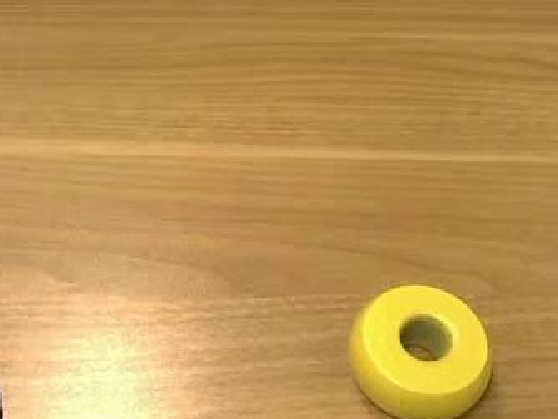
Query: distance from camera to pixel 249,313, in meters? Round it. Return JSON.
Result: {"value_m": 0.25}
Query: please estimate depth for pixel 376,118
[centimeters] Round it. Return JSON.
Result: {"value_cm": 33}
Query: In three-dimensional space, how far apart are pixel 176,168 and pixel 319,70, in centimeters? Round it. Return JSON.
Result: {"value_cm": 11}
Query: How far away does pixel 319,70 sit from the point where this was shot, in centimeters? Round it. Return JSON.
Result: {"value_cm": 36}
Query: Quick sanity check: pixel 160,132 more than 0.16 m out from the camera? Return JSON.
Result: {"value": true}
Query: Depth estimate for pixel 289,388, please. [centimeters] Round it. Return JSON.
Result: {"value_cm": 23}
